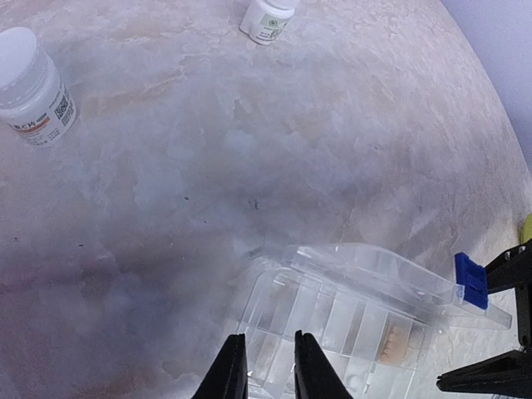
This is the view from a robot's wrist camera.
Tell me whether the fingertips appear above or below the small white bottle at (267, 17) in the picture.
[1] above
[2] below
2
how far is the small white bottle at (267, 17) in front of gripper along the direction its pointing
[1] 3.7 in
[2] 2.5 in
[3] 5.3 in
3
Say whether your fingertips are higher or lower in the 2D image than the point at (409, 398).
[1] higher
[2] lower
1
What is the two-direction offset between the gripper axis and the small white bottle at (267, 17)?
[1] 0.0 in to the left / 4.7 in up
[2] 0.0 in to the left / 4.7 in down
1
